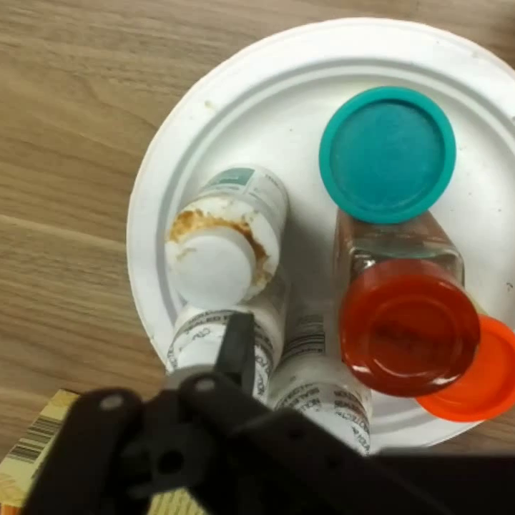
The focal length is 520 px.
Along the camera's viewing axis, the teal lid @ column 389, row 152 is 0.20 m out.
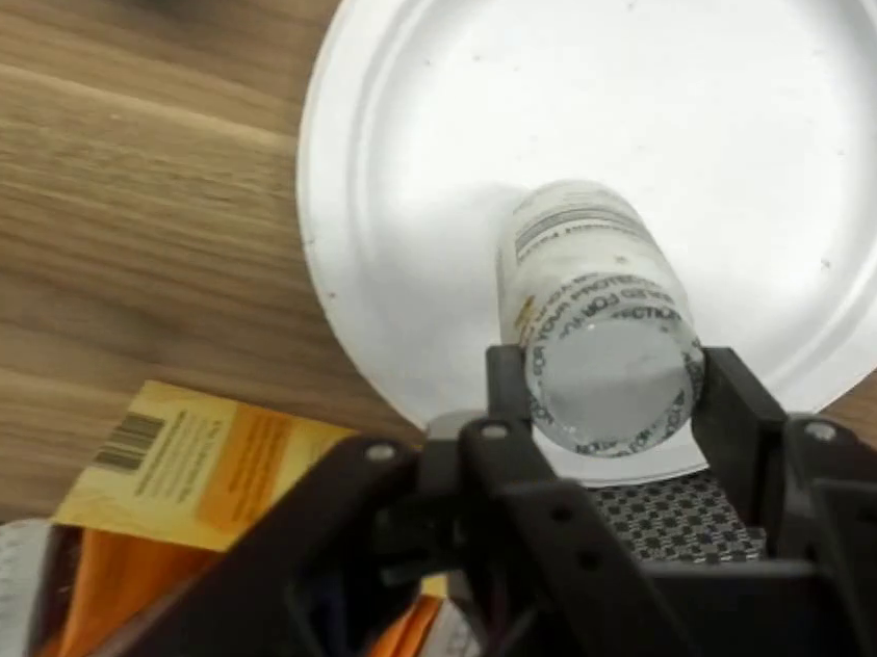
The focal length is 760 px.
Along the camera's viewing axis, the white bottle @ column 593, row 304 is 0.16 m out.
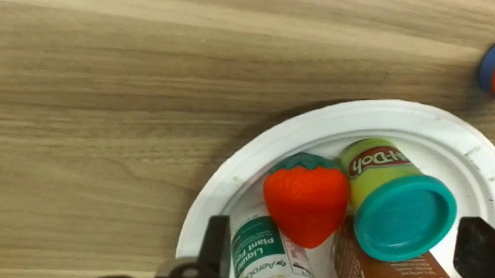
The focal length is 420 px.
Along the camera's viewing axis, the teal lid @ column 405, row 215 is 0.21 m out.
